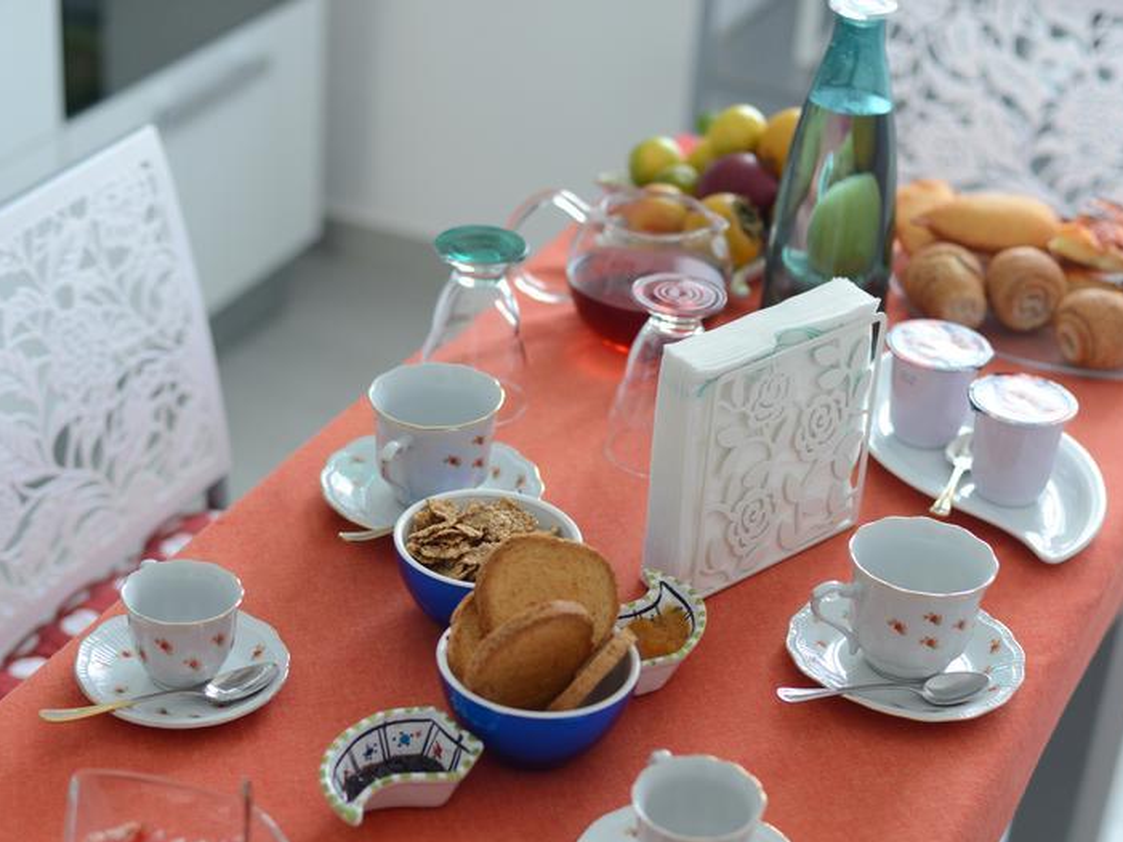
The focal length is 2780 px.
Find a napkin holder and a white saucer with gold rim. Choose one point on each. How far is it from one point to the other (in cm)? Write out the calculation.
Napkin holder: pixel (761, 436), depth ≈ 190.1 cm
White saucer with gold rim: pixel (378, 497), depth ≈ 198.8 cm
Gap in the image plane ≈ 27.3 cm
Depth gap = 198.8 − 190.1 = 8.7 cm
Straight-line distance = √(gap in the image plane² + depth gap²) = √(27.3² + 8.7²) = 28.7 cm
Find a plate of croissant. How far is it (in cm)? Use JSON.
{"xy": [1056, 284], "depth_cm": 222.1}
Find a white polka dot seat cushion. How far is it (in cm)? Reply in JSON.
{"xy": [47, 639], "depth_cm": 224.7}
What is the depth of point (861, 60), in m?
2.103
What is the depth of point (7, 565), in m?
2.211
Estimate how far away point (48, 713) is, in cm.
176.4
